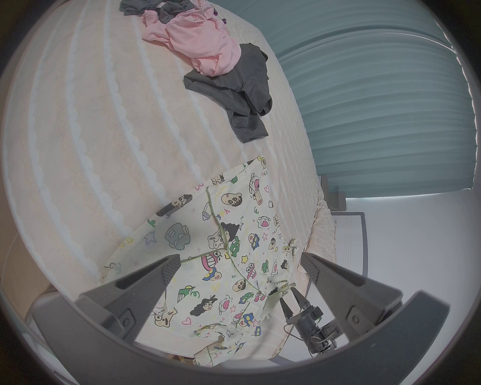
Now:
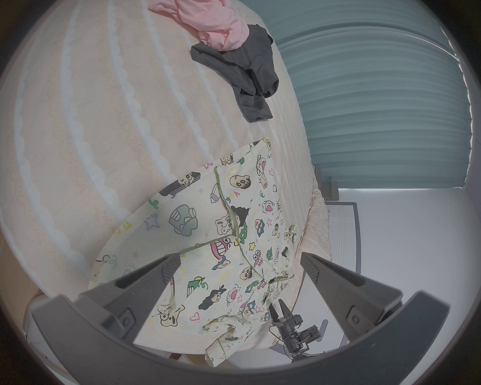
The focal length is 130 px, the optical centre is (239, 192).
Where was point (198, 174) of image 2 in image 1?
[190, 195]
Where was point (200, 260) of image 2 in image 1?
[191, 271]
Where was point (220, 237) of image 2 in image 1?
[211, 251]
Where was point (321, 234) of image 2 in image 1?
[325, 246]
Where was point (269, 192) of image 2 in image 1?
[264, 208]
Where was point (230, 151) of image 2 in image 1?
[222, 171]
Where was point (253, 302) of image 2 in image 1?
[250, 315]
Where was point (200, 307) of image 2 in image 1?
[191, 313]
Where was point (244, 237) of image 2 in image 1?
[236, 251]
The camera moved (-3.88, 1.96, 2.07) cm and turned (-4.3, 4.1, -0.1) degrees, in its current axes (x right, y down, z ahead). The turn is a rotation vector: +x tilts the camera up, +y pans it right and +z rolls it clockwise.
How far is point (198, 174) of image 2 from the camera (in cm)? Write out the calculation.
Match in image 1: (190, 195)
Lens distortion: small
Corrected for the turn = (190, 195) rotated by (4.3, -4.1, 0.1) degrees = (179, 185)
Disparity in x = 179 - 198 = -19 px
Pixels from centre = 179 - 239 = -60 px
Depth = (focal length * move right - pixels from centre * move ahead) / disparity = (130 * (-3.88) - (-60) * 2.07) / (-19) = (-504.4 - (-124.2)) / (-19) = -380.2 / (-19) = 20.0 cm
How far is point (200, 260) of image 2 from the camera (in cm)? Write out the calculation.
Match in image 1: (191, 271)
Lens distortion: too large to triangulate
Depth: about 19.1 cm
